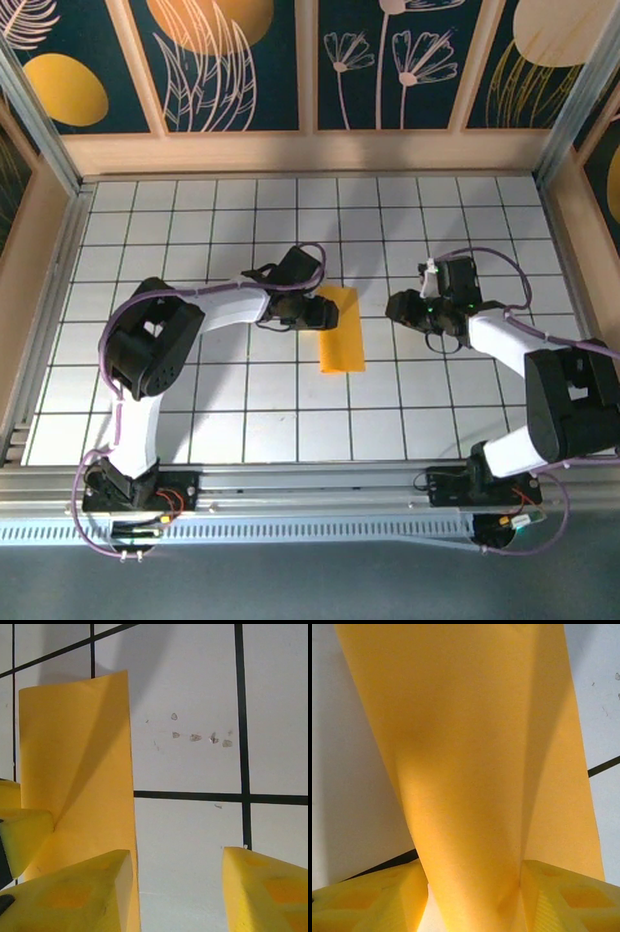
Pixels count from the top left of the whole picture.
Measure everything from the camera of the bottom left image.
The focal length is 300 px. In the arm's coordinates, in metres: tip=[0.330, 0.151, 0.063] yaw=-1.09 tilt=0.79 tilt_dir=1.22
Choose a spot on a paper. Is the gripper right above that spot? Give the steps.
Paper: pixel (79, 759)
Going straight down, the gripper lands at: (240, 836)
Gap right in the image ≈ -0.111 m
Gap up in the image ≈ 0.042 m
Image right, in the arm's axes = (cos(yaw), sin(yaw)) = (cos(-1.09), sin(-1.09)) = (0.462, -0.887)
Image up, in the arm's axes = (-sin(yaw), cos(yaw)) = (0.887, 0.462)
Move = gap right × image right + gap up × image up = -0.111 × (0.462, -0.887) + 0.042 × (0.887, 0.462) = (-0.014, 0.118) m
Goal = tip + move = (0.330, 0.151) + (-0.014, 0.118) = (0.316, 0.269) m
Length of the move = √((-0.014)² + 0.118²) = 0.119 m
Lined up (within 0.02 m)? 0.119 ≥ 0.02, so no
